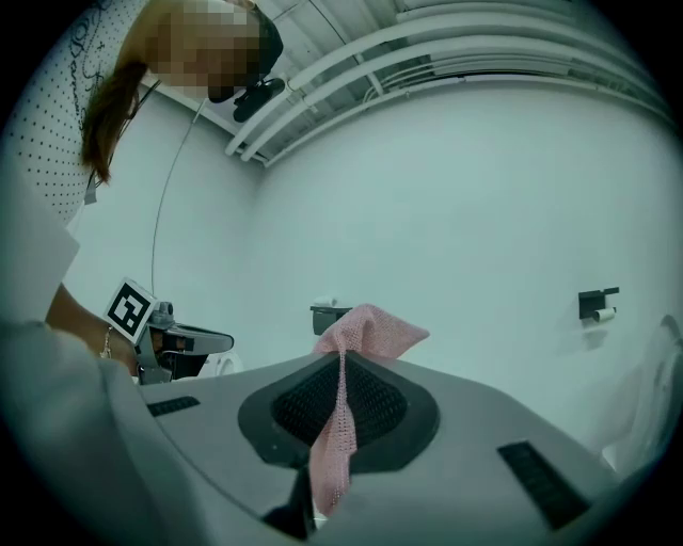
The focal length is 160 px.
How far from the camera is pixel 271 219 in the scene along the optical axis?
129.0cm

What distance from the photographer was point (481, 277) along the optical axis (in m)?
0.48

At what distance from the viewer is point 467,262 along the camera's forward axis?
51.3 cm

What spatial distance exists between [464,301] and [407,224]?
0.39 m

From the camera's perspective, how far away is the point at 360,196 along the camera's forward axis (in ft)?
2.75

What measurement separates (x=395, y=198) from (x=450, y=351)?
700 mm

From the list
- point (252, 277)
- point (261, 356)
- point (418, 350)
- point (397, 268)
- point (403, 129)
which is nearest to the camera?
point (418, 350)

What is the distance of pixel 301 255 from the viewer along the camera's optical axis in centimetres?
98.7

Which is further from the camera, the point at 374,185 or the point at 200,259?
the point at 200,259

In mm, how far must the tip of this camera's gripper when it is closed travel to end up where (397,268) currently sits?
607

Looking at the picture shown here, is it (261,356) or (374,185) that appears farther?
(261,356)

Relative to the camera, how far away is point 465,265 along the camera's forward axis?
20.31 inches

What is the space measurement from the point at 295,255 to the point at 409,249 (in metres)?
0.70

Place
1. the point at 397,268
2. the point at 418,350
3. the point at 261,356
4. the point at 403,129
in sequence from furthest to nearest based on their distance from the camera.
the point at 261,356
the point at 403,129
the point at 397,268
the point at 418,350

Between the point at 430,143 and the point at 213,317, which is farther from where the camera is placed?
the point at 213,317

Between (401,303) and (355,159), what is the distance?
3.013 ft

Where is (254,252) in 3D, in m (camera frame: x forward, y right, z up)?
(1.334, -0.787, 0.181)

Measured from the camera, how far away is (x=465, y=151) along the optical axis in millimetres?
558

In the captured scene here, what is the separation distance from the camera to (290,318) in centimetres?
93.8

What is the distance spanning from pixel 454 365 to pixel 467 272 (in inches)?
13.52

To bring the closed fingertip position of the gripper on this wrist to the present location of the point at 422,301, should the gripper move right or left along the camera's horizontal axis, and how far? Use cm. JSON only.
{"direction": "right", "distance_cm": 31.5}

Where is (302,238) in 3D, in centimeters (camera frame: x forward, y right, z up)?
(101.5, -25.8, 22.1)

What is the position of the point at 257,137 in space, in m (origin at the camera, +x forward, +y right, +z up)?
(1.293, -0.898, 1.440)

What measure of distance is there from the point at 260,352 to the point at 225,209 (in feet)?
4.50

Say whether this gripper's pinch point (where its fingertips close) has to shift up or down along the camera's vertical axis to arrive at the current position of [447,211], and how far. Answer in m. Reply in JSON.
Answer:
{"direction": "up", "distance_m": 0.307}

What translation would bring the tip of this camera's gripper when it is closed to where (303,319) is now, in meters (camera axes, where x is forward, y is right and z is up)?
(0.776, -0.213, -0.215)

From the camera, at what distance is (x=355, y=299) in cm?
73.6
